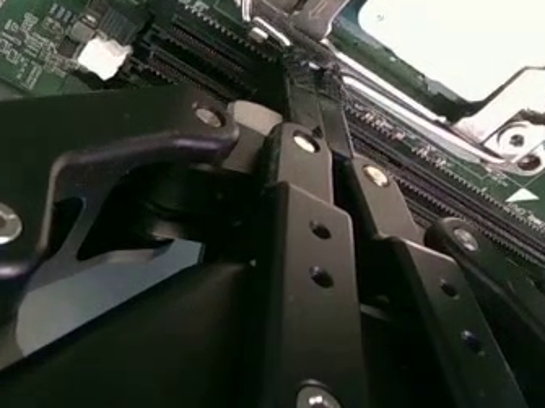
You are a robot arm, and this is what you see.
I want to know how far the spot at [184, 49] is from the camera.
Around 14.9 centimetres.

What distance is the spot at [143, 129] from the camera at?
9.7 centimetres, roughly.

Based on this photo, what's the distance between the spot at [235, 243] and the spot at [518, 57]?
I'd say 8.1 centimetres.

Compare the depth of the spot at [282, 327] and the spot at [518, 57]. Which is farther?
The spot at [518, 57], it's more distant.

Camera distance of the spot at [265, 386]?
Somewhere near 6.5 centimetres.

